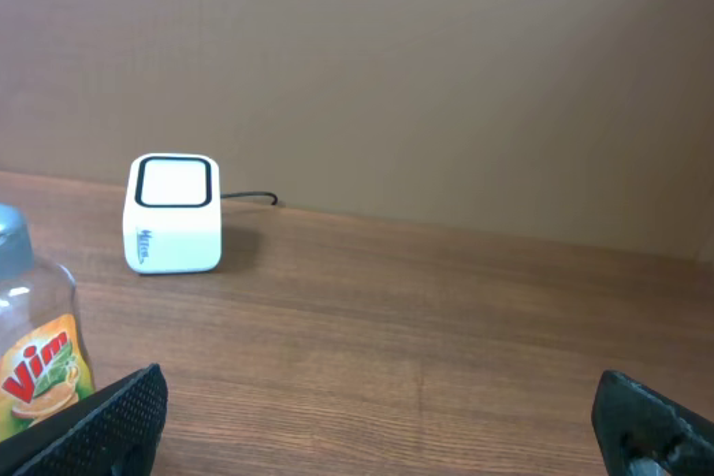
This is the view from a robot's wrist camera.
Question: How far left or right should I steer the arm to line up with the bottle at (18, 367) (cm)? A rough figure will do. Answer in a sentence.
Answer: The arm's lateral step to align the jaws with the bottle at (18, 367) is 16 cm left.

